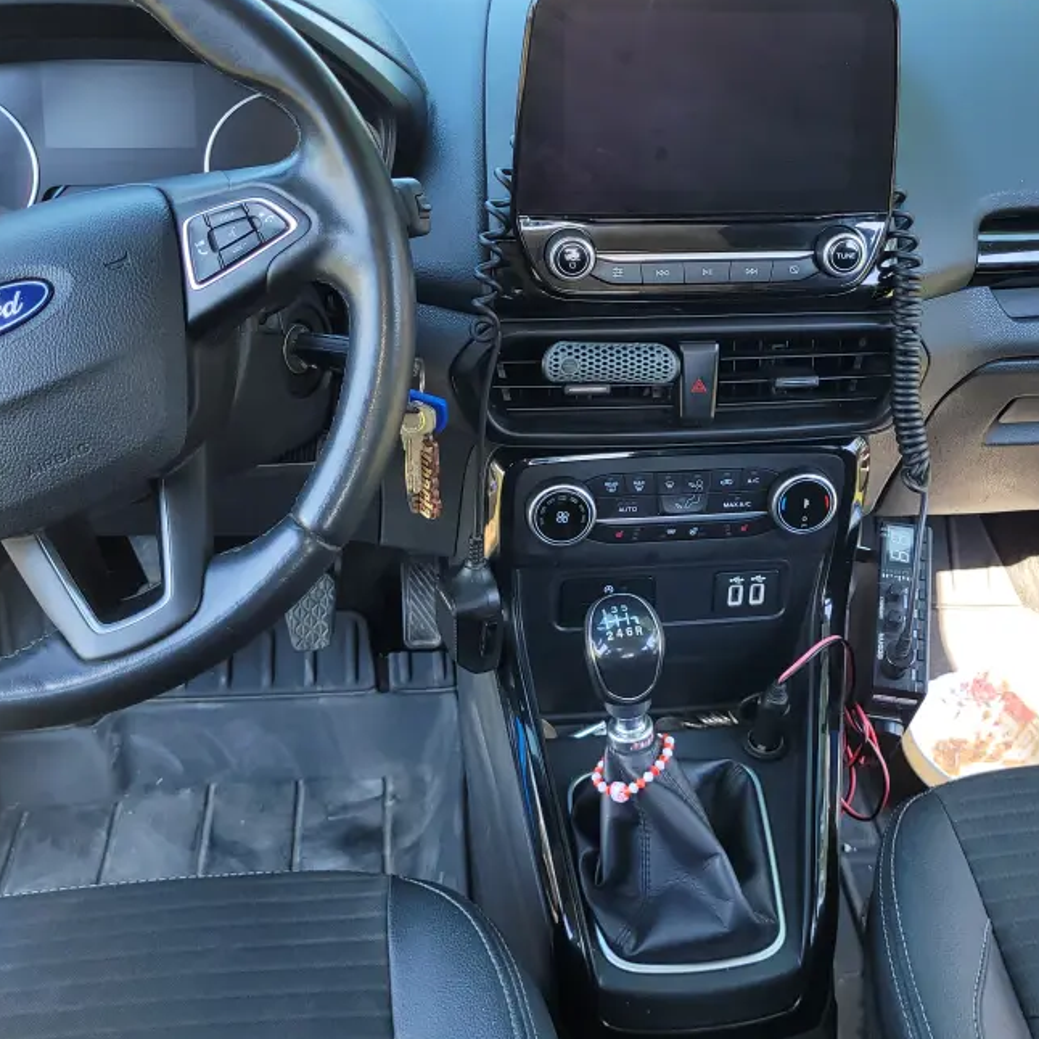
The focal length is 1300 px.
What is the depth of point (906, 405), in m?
0.852
